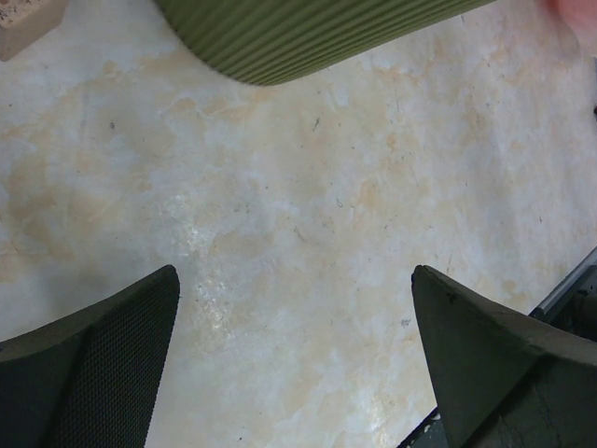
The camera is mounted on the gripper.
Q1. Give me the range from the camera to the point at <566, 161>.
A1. about 51.2 cm

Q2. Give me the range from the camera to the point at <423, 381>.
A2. about 30.6 cm

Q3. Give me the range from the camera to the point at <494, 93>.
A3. about 40.1 cm

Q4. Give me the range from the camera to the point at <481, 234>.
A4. about 37.0 cm

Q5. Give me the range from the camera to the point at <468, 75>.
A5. about 37.2 cm

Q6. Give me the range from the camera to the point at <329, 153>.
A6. about 25.7 cm

